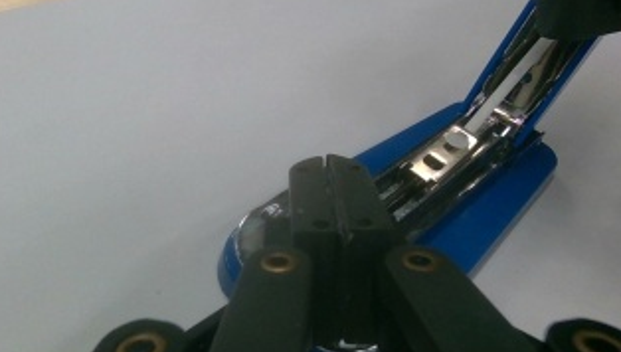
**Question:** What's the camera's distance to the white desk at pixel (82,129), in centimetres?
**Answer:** That's 16.8 centimetres.

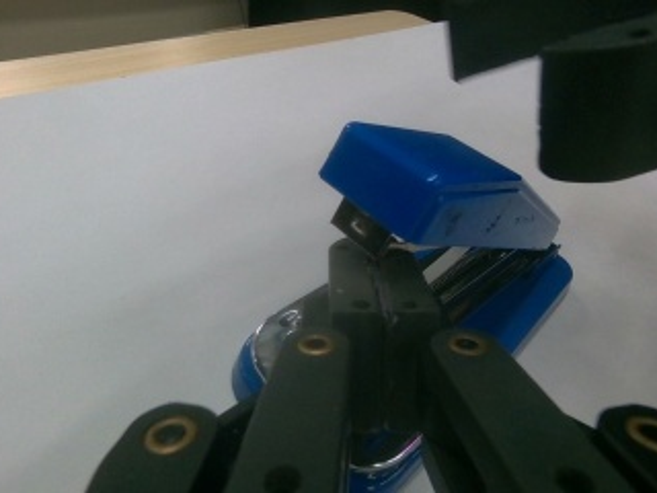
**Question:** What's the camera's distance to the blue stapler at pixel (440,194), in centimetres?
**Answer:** That's 7.6 centimetres.

